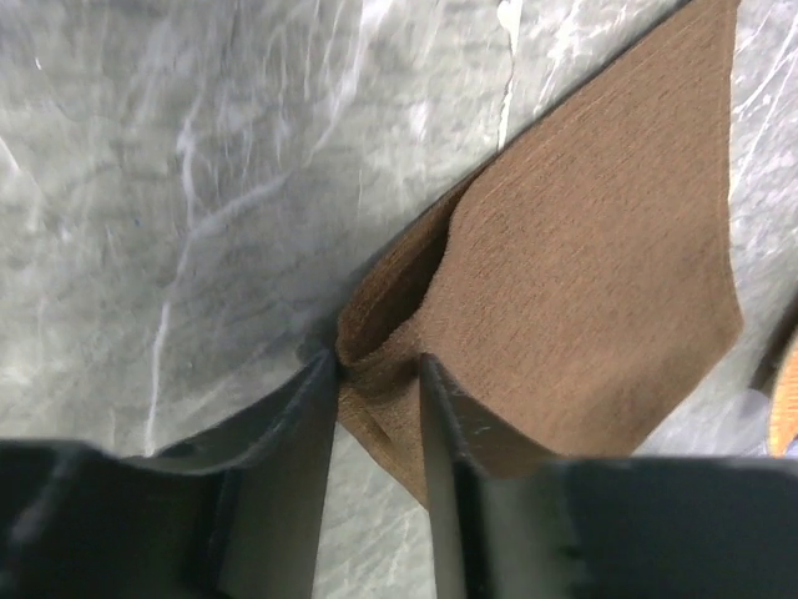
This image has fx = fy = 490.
The gap between the jaw tips and the brown cloth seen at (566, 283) is about 12cm.
